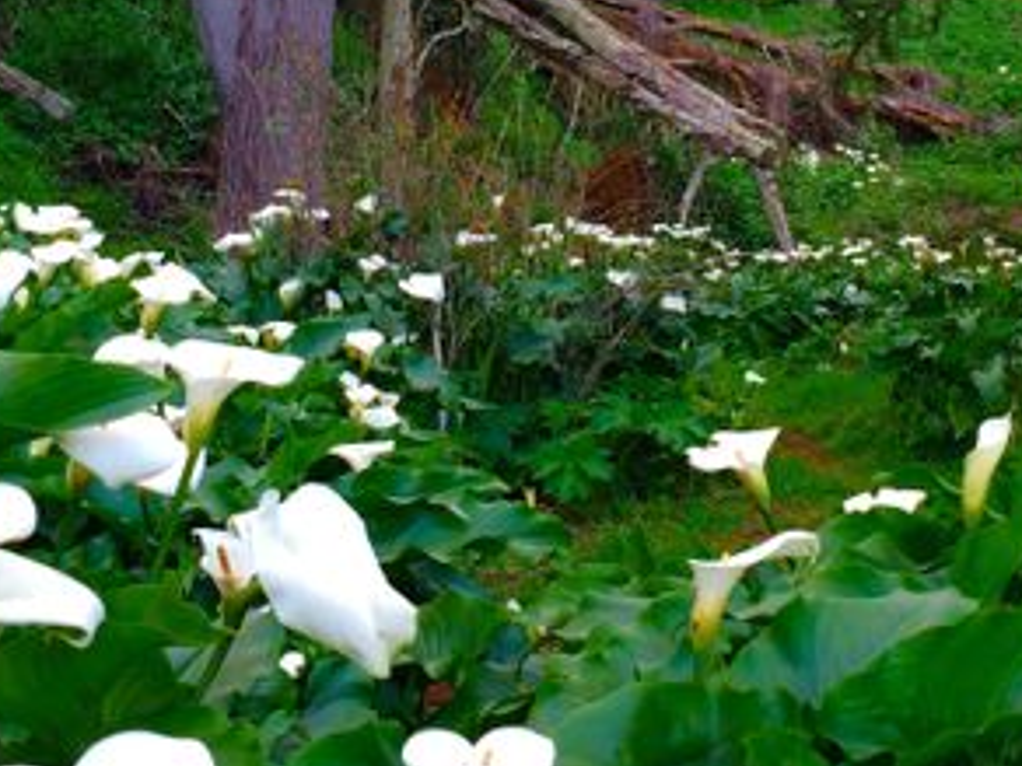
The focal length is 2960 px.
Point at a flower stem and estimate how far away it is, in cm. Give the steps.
Pixel: (173, 515)
Edge pixels: (155, 571), (194, 445)
Apparent span = sqrt((194 - 155)**2 + (571 - 445)**2) = 132 px
Actual span ~ 10.6 cm
Depth = focal length * actual span / apparent span = 2960 * 10.6 / 132 = 237.7 cm
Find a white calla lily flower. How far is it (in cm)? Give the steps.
Pixel: (327, 575)
Edge pixels: (260, 498), (390, 669)
Apparent span = sqrt((390 - 260)**2 + (669 - 498)**2) = 215 px
Actual span ~ 15.3 cm
Depth = focal length * actual span / apparent span = 2960 * 15.3 / 215 = 210.6 cm
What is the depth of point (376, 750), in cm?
207.5
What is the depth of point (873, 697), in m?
2.10
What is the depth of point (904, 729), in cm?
210.3
